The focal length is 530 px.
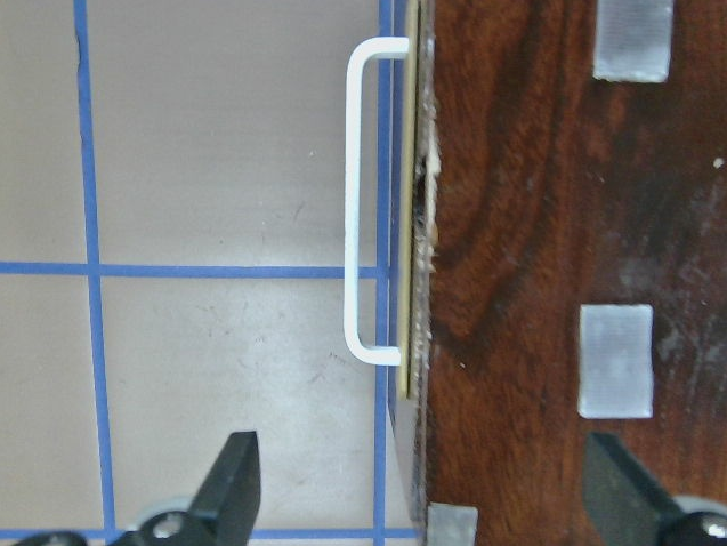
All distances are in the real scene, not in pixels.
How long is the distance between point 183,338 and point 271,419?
104 millimetres

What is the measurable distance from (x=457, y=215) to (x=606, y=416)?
0.383ft

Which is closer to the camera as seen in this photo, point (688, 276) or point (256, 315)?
point (688, 276)

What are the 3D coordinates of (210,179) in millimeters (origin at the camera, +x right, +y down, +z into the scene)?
(-125, -76, 438)

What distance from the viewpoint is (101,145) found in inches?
17.07

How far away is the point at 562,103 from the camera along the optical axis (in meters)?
0.223

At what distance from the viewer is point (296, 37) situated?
0.420 meters

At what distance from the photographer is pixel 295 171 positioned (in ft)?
1.432

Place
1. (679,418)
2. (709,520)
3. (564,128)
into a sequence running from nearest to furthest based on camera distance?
(709,520), (564,128), (679,418)

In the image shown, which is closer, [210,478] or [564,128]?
[210,478]

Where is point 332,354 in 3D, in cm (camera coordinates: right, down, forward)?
(-2.7, 7.1, 46.2)

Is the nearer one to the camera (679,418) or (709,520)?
(709,520)

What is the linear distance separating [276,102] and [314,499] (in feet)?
1.143

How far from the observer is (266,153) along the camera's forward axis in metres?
0.434

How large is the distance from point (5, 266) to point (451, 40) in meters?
0.420

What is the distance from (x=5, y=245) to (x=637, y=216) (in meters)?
0.472

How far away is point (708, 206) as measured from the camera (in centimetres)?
23.1

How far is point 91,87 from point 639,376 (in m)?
0.434

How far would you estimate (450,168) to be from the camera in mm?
227

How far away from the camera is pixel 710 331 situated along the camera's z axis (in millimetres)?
239

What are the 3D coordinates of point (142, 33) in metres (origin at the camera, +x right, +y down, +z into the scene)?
(-0.173, -0.188, 0.420)

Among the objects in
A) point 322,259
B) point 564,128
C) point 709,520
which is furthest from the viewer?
point 322,259

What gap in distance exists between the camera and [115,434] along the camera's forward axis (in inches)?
18.64
